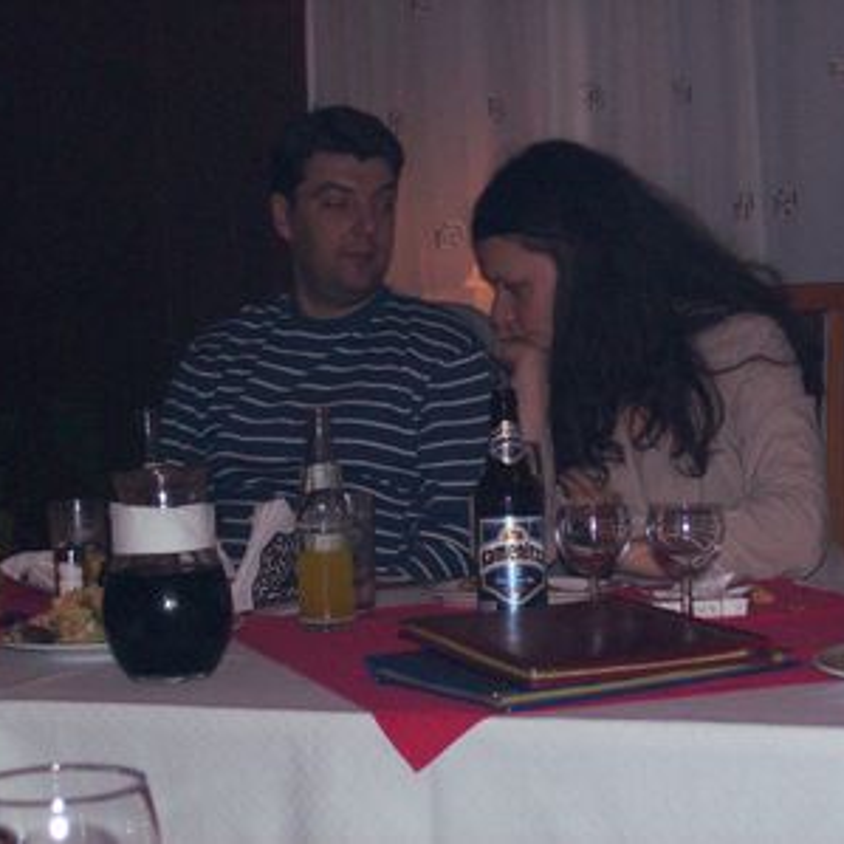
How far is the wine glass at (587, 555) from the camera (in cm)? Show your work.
Opposite edges: (592, 501), (592, 598)
Actual size ≈ 9.9 cm
Apparent size = 598 - 501 = 97 px
Focal length ≈ 2280 px
Depth = focal length · actual size / apparent size = 2280 · 9.9 / 97 = 232.7 cm
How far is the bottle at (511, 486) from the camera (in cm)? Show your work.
Opposite edges: (502, 387), (514, 610)
Actual size ≈ 22.4 cm
Apparent size = √((514 - 502)² + (610 - 387)²) = 223 px
Depth = focal length · actual size / apparent size = 2280 · 22.4 / 223 = 229.0 cm
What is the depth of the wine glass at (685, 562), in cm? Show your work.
Opposite edges: (688, 504), (688, 616)
Actual size ≈ 11.3 cm
Apparent size = 616 - 504 = 112 px
Depth = focal length · actual size / apparent size = 2280 · 11.3 / 112 = 230.0 cm
